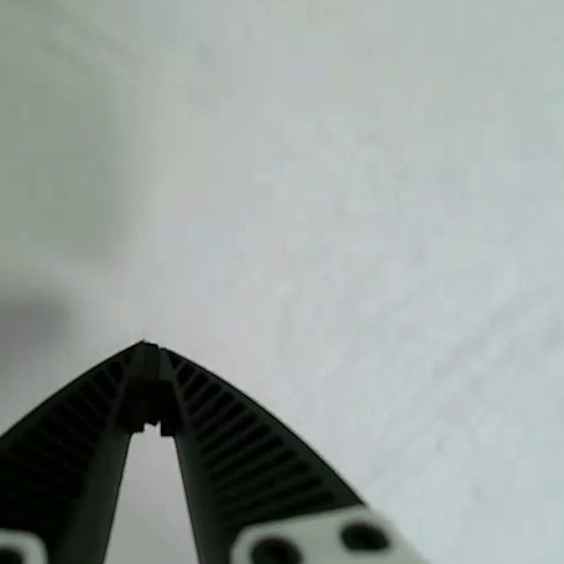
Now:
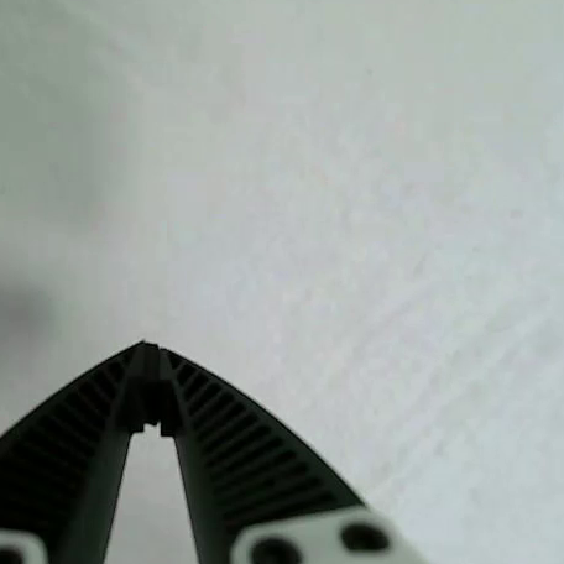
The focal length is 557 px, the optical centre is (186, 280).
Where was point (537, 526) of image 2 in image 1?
[537, 522]
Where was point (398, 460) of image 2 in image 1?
[396, 458]
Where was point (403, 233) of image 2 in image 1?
[402, 227]
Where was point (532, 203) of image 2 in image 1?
[535, 195]
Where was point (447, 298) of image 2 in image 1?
[446, 294]
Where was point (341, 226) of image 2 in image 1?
[337, 221]
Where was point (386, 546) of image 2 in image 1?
on the gripper
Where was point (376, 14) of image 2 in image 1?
out of view
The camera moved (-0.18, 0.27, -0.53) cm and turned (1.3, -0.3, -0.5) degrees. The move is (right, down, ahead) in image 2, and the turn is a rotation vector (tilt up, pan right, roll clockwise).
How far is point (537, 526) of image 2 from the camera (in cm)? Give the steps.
Match in image 1: (537, 522)
Lens distortion: small
Without the rotation = (537, 522) rotated by (-1.3, 0.3, 0.5) degrees = (543, 541)
Parallax in y = 541 - 526 = 15 px
Pixels from centre = 541 - 280 = 261 px
Depth = (focal length * move down - pixels from centre * move ahead) / parallax = (557 * 0.27 - 261 * (-0.53)) / 15 = (150.39 - (-138.33)) / 15 = 288.72 / 15 = 19.2 cm
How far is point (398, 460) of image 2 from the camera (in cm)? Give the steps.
Match in image 1: (396, 458)
Lens distortion: small
Without the rotation = (396, 458) rotated by (-1.3, 0.3, 0.5) degrees = (399, 474)
Parallax in y = 474 - 460 = 14 px
Pixels from centre = 474 - 280 = 194 px
Depth = (focal length * move down - pixels from centre * move ahead) / parallax = (557 * 0.27 - 194 * (-0.53)) / 14 = (150.39 - (-102.82)) / 14 = 253.21 / 14 = 18.1 cm
